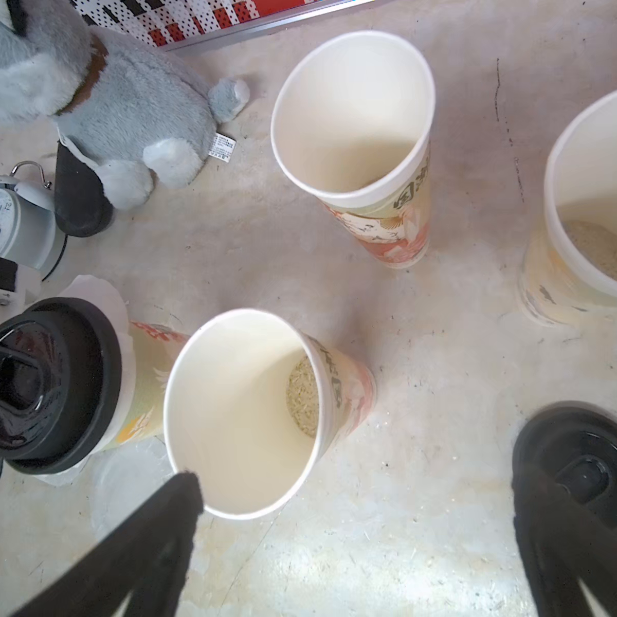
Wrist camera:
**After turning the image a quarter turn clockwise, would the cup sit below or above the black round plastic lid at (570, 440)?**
Above

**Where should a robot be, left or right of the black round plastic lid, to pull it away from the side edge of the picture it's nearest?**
Left

